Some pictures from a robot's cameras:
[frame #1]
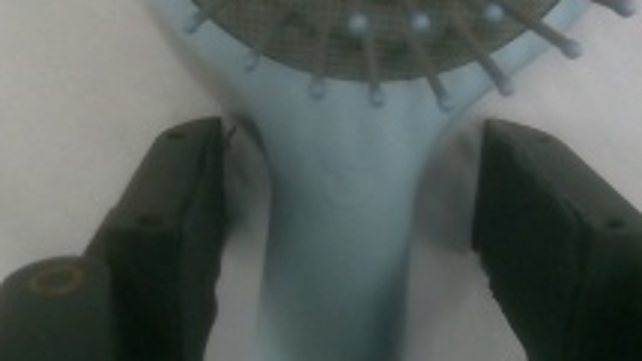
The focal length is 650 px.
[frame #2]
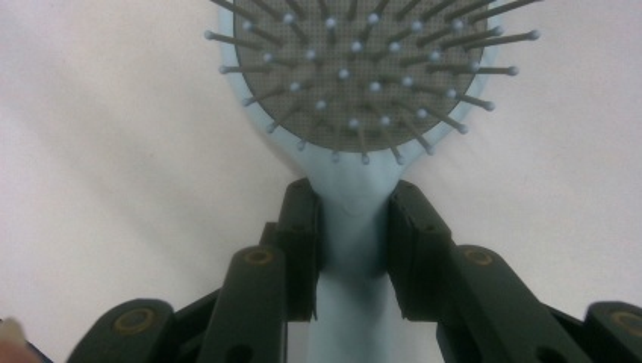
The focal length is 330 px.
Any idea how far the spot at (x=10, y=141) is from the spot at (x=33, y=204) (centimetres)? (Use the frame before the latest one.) Roughly 1.2 cm.
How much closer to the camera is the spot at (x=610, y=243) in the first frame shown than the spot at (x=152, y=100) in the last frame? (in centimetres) 3.9 cm.
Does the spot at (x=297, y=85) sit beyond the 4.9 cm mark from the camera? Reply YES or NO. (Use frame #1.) YES.
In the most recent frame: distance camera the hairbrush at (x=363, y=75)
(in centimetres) Roughly 7.3 cm.
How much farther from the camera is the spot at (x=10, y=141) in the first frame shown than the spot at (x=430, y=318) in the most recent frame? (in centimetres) 3.4 cm.
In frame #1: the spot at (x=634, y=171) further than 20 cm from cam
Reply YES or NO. NO.
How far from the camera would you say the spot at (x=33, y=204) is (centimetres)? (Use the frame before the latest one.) Roughly 11.1 cm.
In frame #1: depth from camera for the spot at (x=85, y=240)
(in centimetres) Roughly 11.3 cm.
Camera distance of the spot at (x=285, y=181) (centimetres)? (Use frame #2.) Roughly 11.1 cm.
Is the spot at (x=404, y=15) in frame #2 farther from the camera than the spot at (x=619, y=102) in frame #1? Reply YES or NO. NO.
